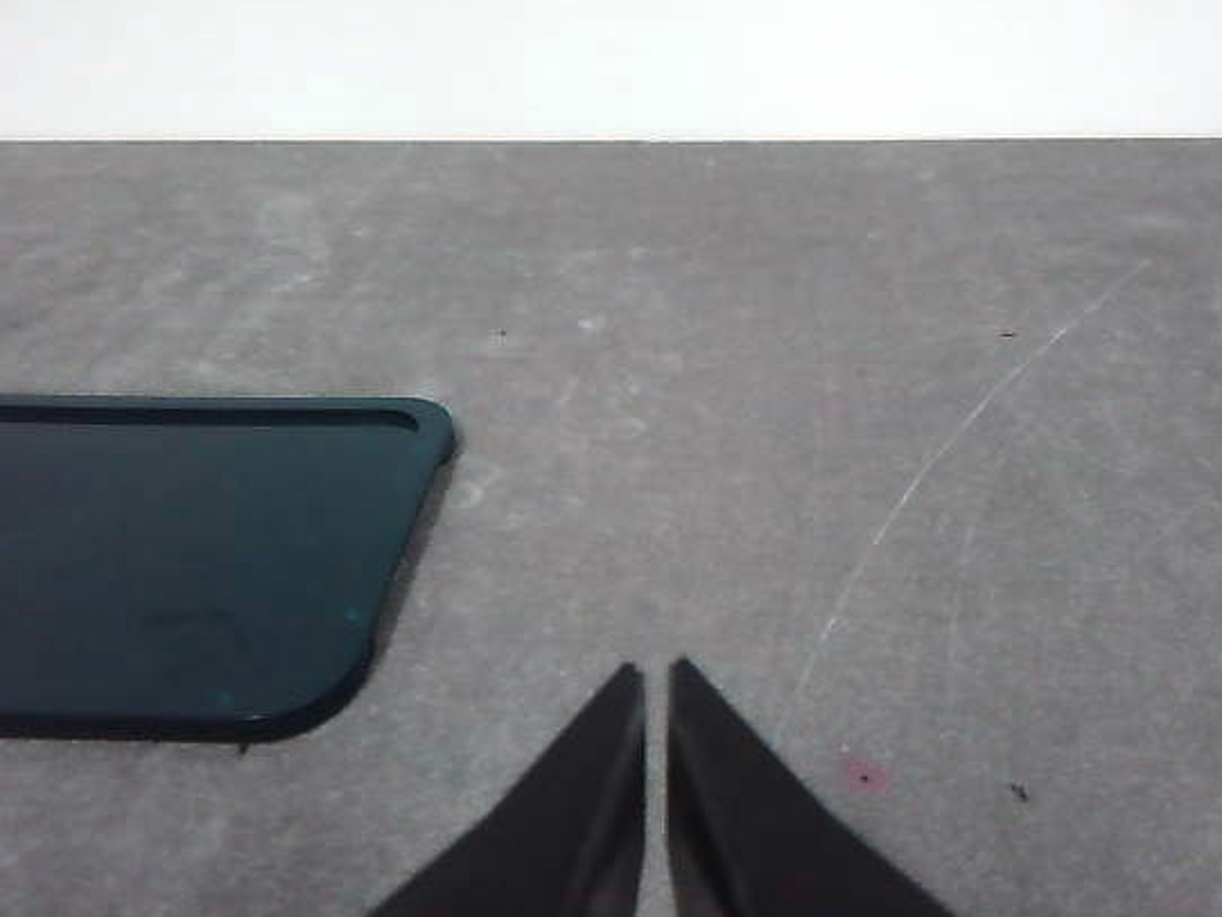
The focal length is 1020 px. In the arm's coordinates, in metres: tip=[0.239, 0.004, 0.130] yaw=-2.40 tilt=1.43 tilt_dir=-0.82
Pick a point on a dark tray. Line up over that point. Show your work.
Dark tray: at (138, 568)
Going straight down, the gripper lands: below the picture
Error right in the picture ≈ -0.166 m
Error up in the picture ≈ 0.167 m
Picture right, in the arm's axes = (cos(yaw), sin(yaw)) = (cos(-2.40), sin(-2.40)) = (-0.737, -0.675)
Picture up, in the arm's axes = (-sin(yaw), cos(yaw)) = (0.675, -0.737)
Move = error right × picture right + error up × picture up = -0.166 × (-0.737, -0.675) + 0.167 × (0.675, -0.737) = (0.235, -0.011) m
Goal = tip + move = (0.239, 0.004) + (0.235, -0.011) = (0.474, -0.007) m
Length of the move = √(0.235² + (-0.011)²) = 0.235 m
Lined up already (within 0.02 m)? 0.235 ≥ 0.02, so no
